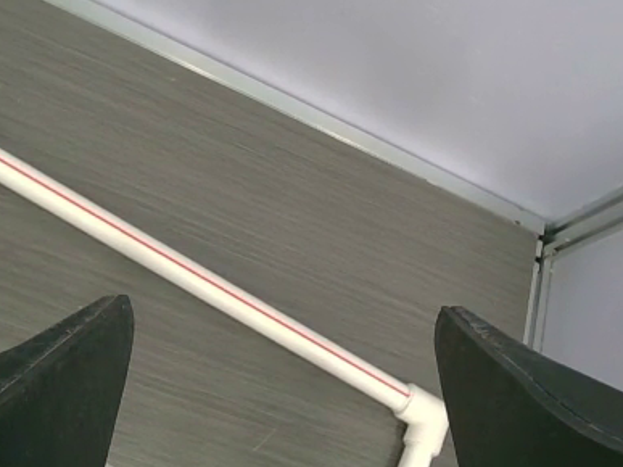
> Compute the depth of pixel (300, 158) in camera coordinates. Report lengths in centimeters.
64.4 cm.
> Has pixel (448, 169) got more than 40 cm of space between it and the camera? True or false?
True.
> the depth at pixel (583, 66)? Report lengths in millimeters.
553 mm.
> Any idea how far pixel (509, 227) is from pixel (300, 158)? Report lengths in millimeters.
253 mm.
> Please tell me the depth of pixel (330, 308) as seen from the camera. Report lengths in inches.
23.5 in.
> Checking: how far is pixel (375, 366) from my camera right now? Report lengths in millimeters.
591 mm.
